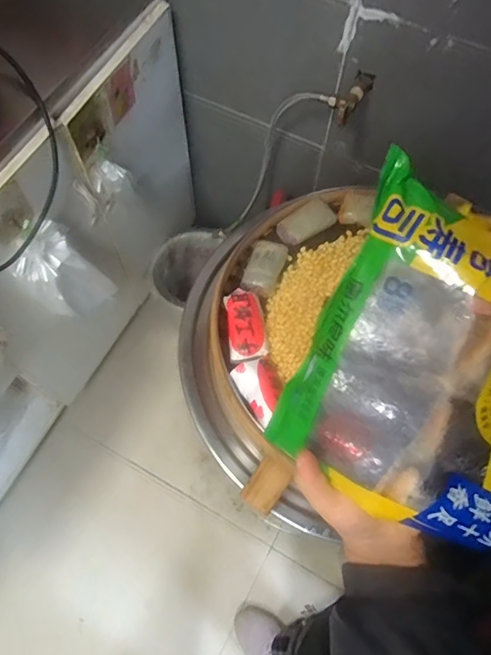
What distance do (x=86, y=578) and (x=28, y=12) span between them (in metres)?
1.408

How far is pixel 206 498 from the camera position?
133.5 cm

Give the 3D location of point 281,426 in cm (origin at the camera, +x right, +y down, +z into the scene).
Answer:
(2.7, 7.5, 35.7)

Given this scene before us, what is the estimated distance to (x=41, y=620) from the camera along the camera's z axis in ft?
4.214

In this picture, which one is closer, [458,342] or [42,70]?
[458,342]

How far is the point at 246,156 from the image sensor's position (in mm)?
1199

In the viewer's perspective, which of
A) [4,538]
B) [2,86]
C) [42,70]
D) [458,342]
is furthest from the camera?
[4,538]

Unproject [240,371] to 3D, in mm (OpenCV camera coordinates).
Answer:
(-7, 63, 678)

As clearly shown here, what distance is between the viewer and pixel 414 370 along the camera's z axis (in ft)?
0.964

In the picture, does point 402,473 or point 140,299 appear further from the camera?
point 140,299

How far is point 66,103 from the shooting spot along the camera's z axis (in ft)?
2.555

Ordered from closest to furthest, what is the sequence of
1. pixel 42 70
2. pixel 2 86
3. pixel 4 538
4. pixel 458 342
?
pixel 458 342, pixel 2 86, pixel 42 70, pixel 4 538

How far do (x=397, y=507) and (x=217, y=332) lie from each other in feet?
1.568

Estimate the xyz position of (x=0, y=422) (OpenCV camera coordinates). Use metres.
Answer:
(-0.638, 0.247, 1.223)

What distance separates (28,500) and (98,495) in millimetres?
194

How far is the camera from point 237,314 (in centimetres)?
70.9

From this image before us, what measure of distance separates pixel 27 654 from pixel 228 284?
1.172m

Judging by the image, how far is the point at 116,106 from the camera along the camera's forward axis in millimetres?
870

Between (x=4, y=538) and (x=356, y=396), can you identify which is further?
(x=4, y=538)

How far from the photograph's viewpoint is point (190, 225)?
1405 millimetres

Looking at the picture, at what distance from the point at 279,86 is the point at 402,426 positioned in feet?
3.031

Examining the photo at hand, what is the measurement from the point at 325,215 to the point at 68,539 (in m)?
1.181

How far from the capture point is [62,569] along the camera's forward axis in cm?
133.7
